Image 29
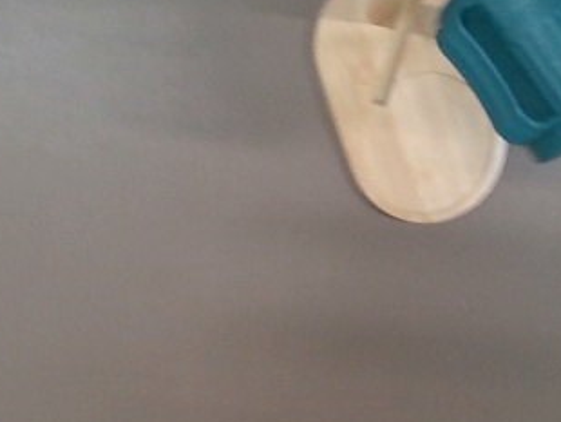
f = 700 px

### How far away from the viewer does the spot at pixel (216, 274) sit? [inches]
24.4 in

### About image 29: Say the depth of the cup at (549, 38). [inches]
13.5 in

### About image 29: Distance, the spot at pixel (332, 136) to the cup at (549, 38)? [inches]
11.3 in

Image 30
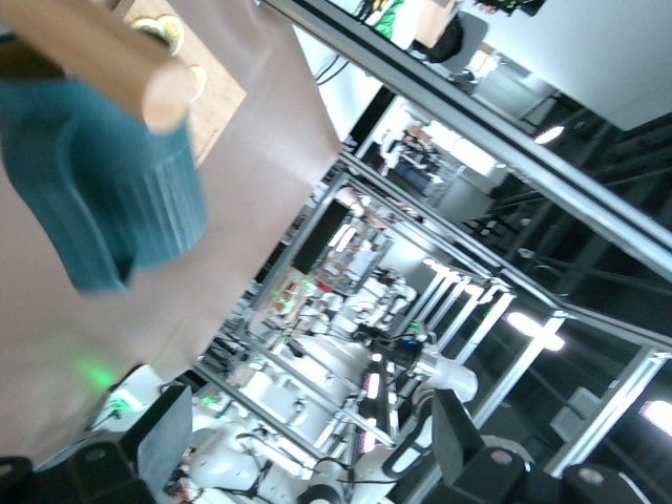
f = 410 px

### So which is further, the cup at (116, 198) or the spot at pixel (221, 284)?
the spot at pixel (221, 284)

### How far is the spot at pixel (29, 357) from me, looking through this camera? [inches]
26.8 in

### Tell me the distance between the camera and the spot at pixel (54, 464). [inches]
40.6 in

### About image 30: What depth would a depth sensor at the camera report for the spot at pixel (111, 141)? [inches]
6.2 in

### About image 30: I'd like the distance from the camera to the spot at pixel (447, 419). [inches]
5.0 in

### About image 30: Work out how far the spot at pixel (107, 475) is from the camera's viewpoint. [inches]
3.9 in

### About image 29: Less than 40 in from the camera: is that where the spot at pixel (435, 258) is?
yes

